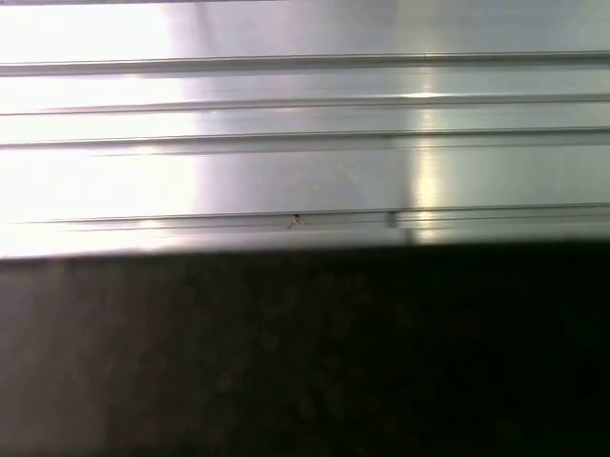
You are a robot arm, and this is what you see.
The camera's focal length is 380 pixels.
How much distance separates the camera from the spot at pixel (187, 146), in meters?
0.187 m
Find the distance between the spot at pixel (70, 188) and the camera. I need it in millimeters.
184 mm
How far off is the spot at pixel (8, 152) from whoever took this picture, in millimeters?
186 mm
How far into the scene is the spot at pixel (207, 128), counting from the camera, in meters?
0.189 m
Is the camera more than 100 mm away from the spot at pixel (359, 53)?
Yep
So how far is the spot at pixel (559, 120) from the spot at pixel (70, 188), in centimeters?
24.8 cm
